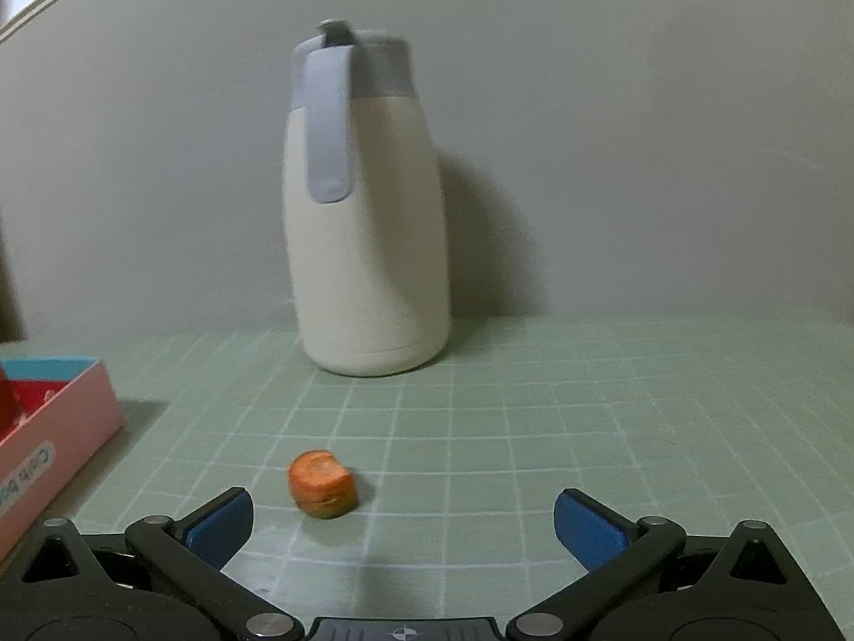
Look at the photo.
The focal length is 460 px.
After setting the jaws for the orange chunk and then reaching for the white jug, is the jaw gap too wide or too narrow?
too narrow
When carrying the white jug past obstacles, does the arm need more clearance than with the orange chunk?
yes
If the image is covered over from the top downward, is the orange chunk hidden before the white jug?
no
